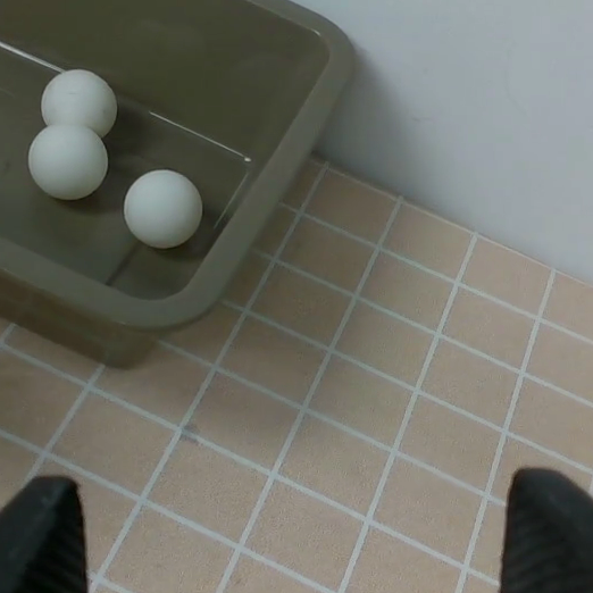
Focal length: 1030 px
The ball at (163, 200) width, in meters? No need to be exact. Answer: 0.04
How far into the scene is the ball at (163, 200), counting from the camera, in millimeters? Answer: 521
